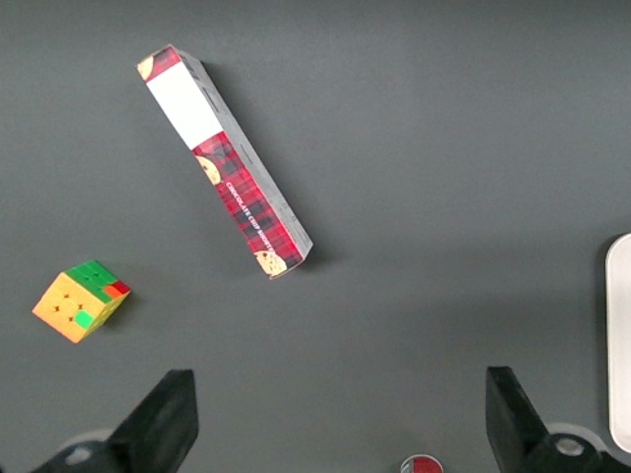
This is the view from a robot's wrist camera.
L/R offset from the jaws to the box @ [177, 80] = left 7 inches
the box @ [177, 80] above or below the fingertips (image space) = above
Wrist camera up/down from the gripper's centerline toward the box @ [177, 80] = up
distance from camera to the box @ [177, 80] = 18 inches
